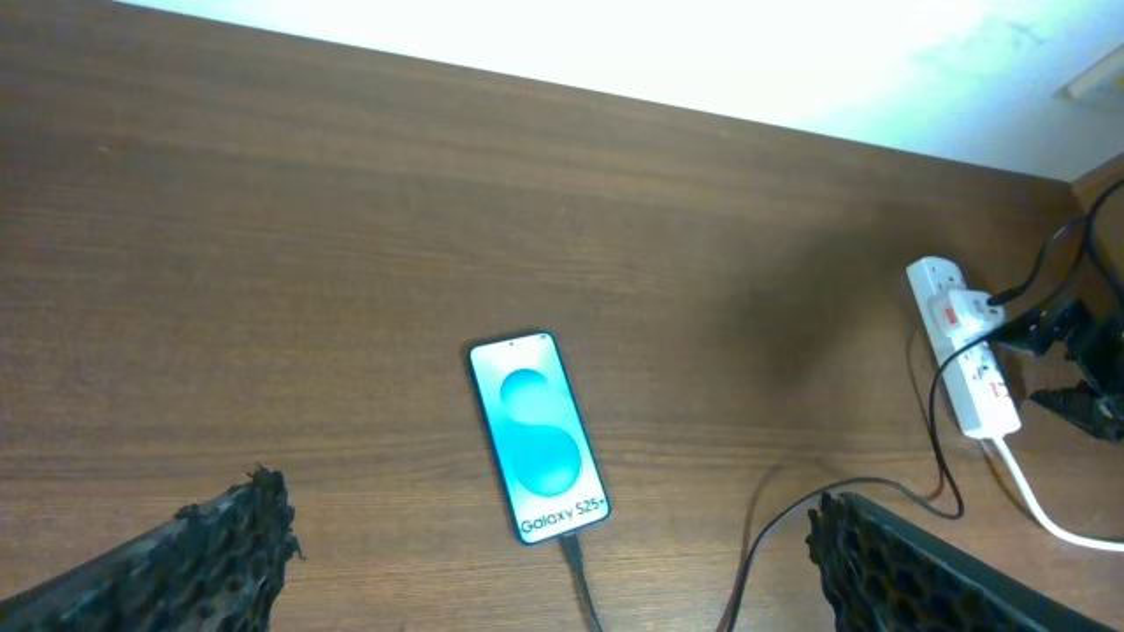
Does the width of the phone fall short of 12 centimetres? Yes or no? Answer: yes
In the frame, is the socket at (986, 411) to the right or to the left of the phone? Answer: right
